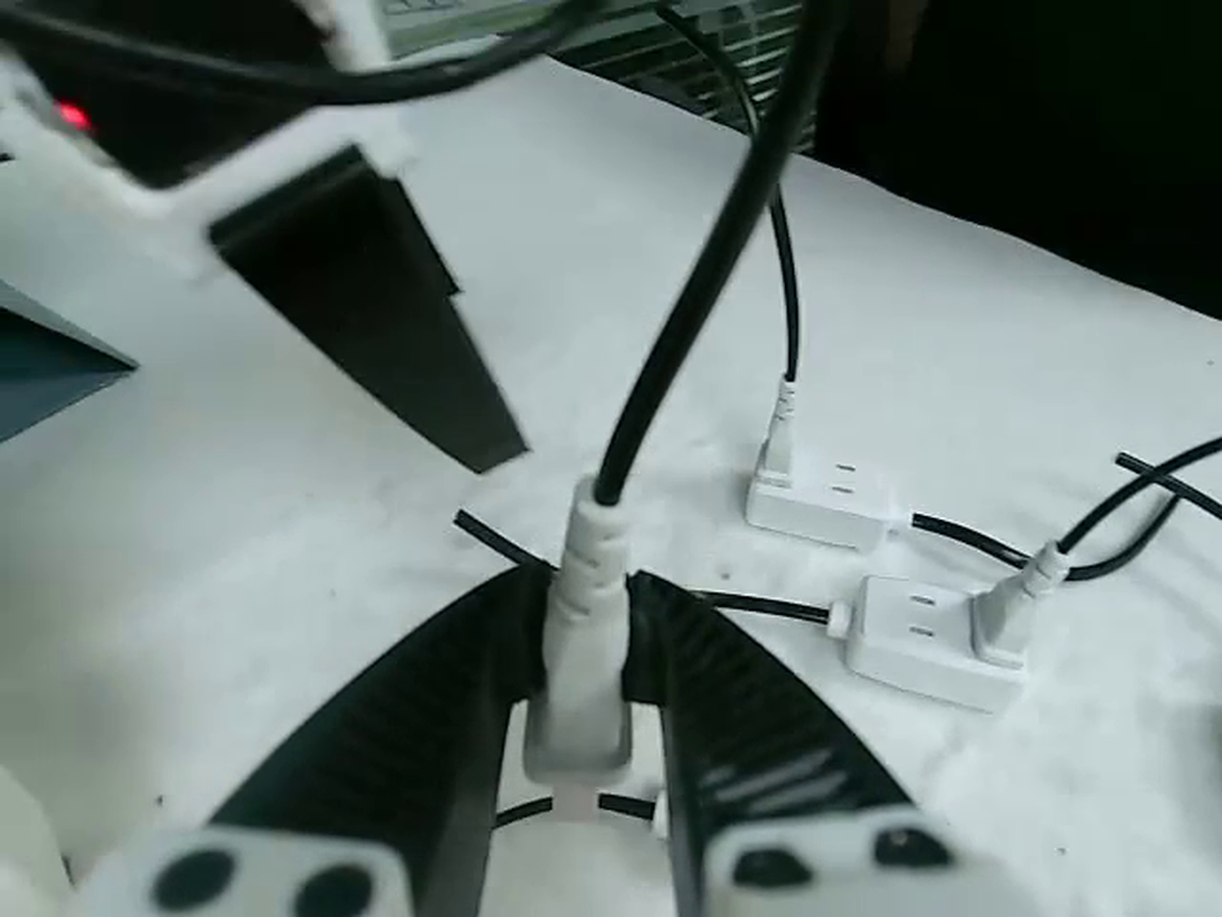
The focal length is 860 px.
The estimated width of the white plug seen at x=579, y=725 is 12 mm.
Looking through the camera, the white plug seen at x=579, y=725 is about 126 mm away.
